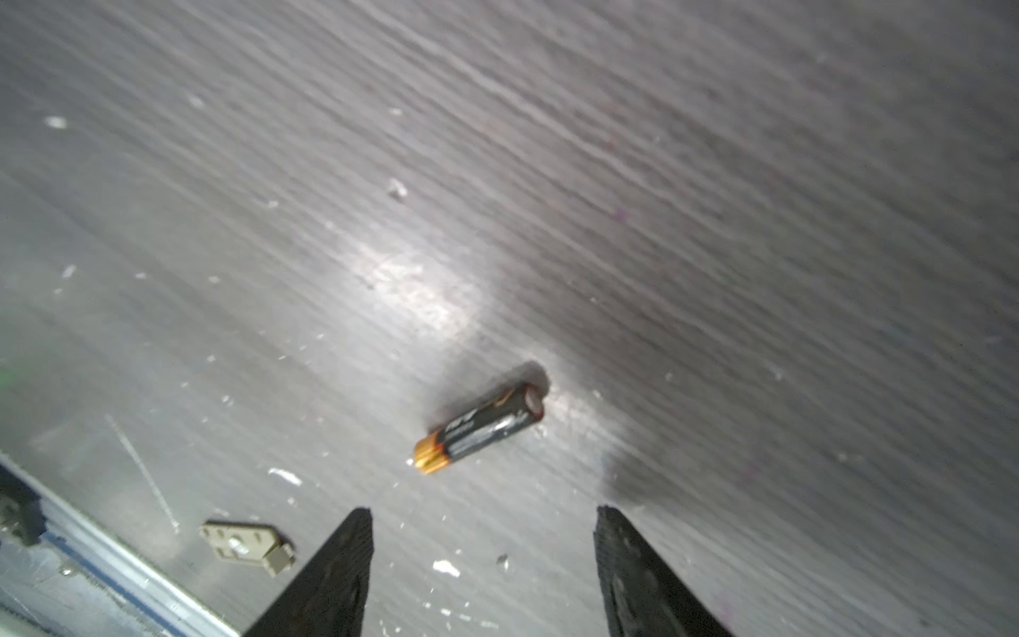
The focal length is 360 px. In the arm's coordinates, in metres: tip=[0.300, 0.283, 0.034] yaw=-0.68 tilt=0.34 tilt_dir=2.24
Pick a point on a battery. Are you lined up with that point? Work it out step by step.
Battery: pixel (515, 410)
Spot straight below the gripper: (502, 469)
Error right in the picture: about 0.005 m
Error up in the picture: about 0.027 m
Picture right, in the arm's axes = (cos(yaw), sin(yaw)) = (cos(-0.68), sin(-0.68)) = (0.778, -0.629)
Picture up, in the arm's axes = (-sin(yaw), cos(yaw)) = (0.629, 0.778)
Move = error right * picture right + error up * picture up = 0.005 * (0.778, -0.629) + 0.027 * (0.629, 0.778) = (0.021, 0.018) m
New position = tip + move = (0.300, 0.283) + (0.021, 0.018) = (0.321, 0.301) m
Length of the move = sqrt(0.021^2 + 0.018^2) = 0.028 m
Lined up (within 0.02 m)? 0.028 >= 0.02, so no
